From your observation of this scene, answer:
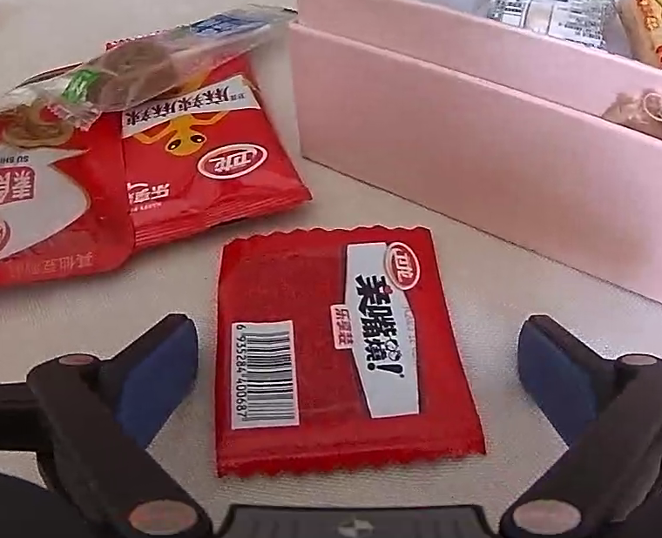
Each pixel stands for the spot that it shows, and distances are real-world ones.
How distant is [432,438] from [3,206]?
146 mm

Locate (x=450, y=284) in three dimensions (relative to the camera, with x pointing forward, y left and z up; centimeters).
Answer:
(17.8, -3.3, -0.5)

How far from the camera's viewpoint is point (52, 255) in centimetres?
17.9

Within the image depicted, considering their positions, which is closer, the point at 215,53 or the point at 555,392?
the point at 555,392

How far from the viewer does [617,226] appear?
158 mm

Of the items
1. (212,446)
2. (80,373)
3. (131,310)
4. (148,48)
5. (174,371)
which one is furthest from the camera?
(148,48)

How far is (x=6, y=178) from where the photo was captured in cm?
19.5

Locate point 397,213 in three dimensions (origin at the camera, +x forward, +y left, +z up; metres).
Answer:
(0.197, -0.020, 0.017)

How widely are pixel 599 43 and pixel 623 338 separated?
0.136 meters

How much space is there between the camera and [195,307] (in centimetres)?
17.7

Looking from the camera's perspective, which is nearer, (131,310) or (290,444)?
(290,444)

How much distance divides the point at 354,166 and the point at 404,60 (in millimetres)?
48

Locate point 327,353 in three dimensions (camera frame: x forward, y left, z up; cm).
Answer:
(15.9, 0.1, -2.1)

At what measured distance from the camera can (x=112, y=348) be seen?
6.62 inches

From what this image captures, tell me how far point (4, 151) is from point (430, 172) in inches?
5.65

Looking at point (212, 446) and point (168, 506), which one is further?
point (212, 446)

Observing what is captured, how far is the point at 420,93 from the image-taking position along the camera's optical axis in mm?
169

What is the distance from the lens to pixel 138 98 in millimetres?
226

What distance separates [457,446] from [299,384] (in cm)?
4.0

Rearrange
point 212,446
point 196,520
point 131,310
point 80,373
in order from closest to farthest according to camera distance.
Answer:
1. point 196,520
2. point 80,373
3. point 212,446
4. point 131,310

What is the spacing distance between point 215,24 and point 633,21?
182 mm

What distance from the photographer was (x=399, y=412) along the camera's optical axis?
148 millimetres

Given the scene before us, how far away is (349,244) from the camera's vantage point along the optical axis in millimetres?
183
